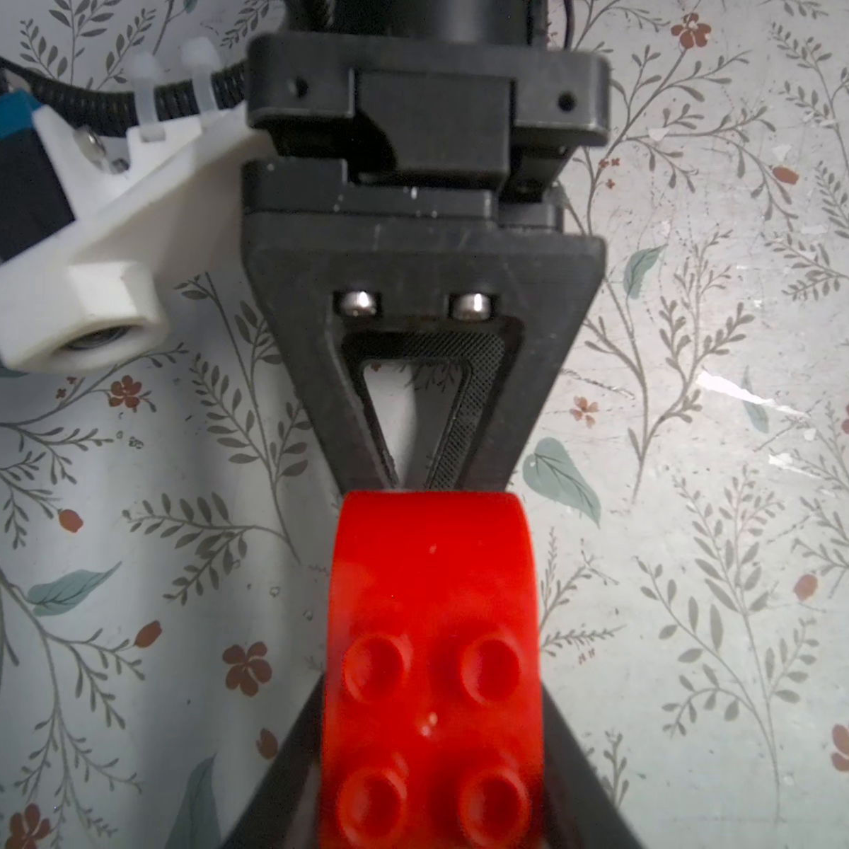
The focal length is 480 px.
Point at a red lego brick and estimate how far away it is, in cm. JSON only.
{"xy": [433, 720], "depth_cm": 6.8}
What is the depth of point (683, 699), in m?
0.158
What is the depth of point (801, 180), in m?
0.202
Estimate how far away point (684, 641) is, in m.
0.162
